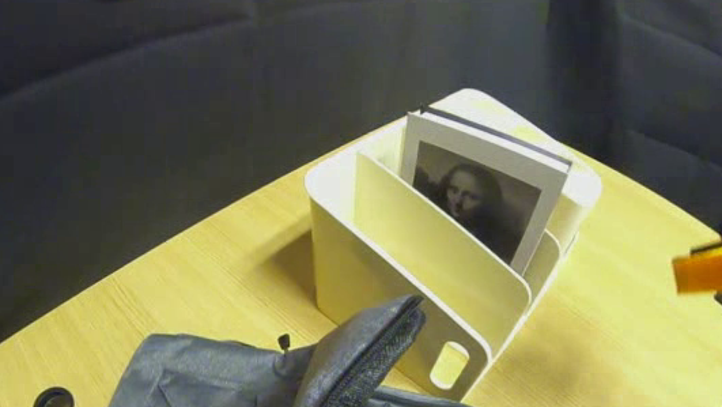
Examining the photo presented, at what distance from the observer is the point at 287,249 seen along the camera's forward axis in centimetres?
59.0

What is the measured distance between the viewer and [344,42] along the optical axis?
0.611 meters

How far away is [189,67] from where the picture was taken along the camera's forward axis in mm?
423

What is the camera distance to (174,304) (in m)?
0.491

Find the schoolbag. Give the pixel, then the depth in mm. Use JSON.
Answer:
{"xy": [220, 398], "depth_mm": 361}

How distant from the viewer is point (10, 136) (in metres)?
0.292

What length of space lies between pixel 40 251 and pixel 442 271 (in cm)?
44.9

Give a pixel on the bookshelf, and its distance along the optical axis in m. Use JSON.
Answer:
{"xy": [438, 255], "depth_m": 0.449}

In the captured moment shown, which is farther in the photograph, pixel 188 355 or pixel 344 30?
pixel 344 30

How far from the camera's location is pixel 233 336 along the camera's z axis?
0.464 m

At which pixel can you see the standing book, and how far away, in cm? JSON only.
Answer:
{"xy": [486, 200], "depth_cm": 42.2}

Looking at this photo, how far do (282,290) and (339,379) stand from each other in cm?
40.7

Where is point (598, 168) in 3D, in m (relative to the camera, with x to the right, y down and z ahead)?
(0.534, -0.113, 0.872)

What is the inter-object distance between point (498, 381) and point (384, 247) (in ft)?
0.723

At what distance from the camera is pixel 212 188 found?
1.915ft

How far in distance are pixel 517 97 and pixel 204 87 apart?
3.081 feet

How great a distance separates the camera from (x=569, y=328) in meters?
0.507

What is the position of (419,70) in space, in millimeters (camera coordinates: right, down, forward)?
(126, -304, 837)

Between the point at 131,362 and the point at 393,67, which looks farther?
the point at 393,67

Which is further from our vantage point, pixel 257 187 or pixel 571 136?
pixel 571 136
